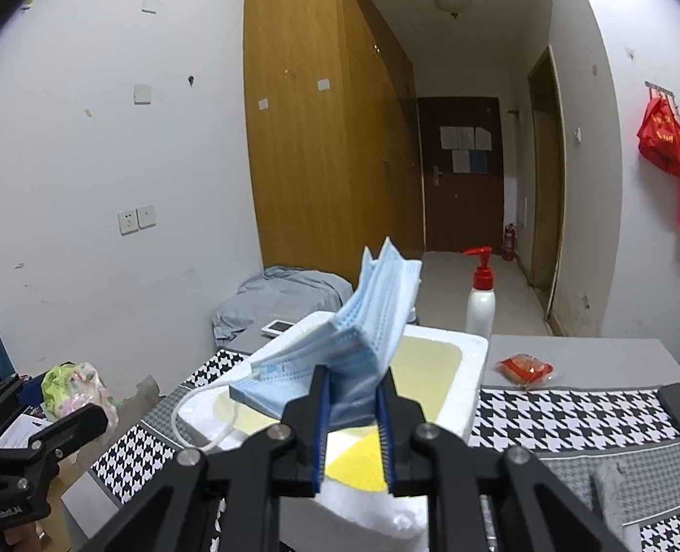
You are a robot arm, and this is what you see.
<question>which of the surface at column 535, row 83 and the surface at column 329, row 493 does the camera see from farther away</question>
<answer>The surface at column 535, row 83</answer>
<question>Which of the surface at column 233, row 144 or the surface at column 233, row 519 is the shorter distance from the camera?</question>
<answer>The surface at column 233, row 519</answer>
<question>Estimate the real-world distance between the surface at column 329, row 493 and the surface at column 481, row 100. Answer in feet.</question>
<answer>Roughly 13 ft</answer>
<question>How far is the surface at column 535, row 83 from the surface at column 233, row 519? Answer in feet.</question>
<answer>Roughly 10 ft</answer>
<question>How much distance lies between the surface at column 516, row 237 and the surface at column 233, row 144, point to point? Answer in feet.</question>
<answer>Roughly 10 ft</answer>
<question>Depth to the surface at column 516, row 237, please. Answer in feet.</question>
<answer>Roughly 10 ft</answer>
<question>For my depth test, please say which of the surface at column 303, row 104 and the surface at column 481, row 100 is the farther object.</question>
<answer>The surface at column 481, row 100</answer>
